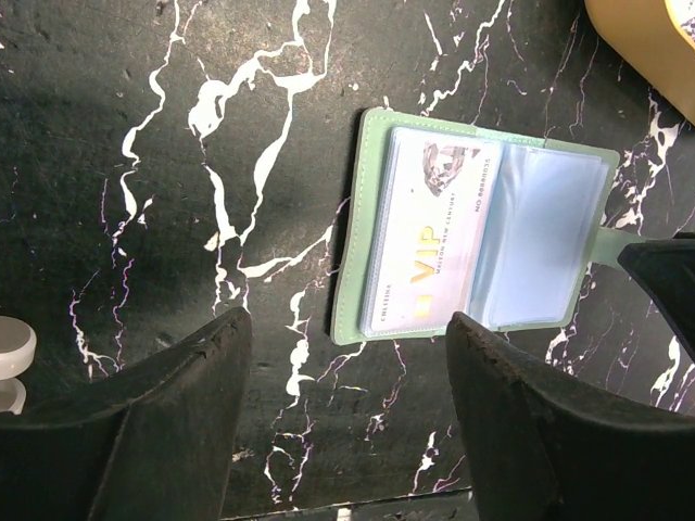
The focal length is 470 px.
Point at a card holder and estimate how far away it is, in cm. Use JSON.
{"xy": [536, 228], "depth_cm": 23.7}
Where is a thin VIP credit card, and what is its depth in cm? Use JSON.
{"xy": [441, 167], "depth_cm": 20.5}
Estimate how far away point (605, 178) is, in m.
0.251
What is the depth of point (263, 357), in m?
0.207
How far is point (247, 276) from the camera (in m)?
0.192
